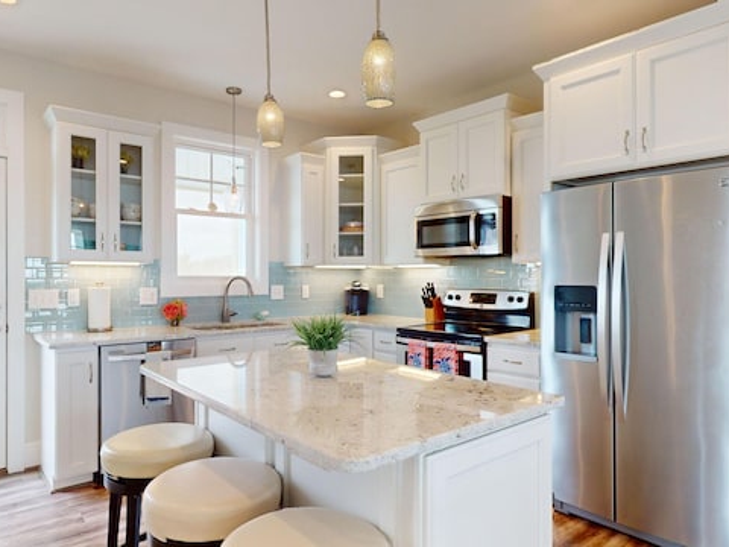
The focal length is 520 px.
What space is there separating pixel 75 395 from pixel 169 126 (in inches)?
80.7

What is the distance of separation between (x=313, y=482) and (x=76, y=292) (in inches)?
106

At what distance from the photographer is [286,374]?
1.93 m

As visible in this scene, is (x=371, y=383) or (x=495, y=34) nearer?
(x=371, y=383)

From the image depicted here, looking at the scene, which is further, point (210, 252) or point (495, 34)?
point (210, 252)

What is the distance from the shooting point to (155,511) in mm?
1421

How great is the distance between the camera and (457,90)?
4.07m

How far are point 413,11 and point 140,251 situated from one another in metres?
2.38

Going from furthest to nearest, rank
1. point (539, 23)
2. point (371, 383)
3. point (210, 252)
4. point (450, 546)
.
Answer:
1. point (210, 252)
2. point (539, 23)
3. point (371, 383)
4. point (450, 546)

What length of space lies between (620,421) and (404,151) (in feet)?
8.60

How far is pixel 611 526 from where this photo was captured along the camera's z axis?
8.77 feet

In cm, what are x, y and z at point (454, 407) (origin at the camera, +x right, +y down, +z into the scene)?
(25, 38, 149)

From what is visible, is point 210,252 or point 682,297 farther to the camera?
point 210,252

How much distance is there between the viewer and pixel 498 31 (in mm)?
3104

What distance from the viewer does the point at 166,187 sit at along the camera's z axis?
388 centimetres

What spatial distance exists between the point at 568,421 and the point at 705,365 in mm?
702

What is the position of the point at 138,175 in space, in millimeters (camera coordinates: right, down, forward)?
(-1615, -700, 3629)

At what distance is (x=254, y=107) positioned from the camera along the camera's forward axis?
4.36m

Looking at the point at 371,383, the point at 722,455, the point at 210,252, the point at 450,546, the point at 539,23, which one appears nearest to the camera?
the point at 450,546

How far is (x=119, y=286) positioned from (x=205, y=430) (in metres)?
2.08

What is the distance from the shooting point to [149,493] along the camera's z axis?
1.49 meters

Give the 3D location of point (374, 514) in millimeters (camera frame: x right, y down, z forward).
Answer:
(24, 638, 1381)

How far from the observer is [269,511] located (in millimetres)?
1523
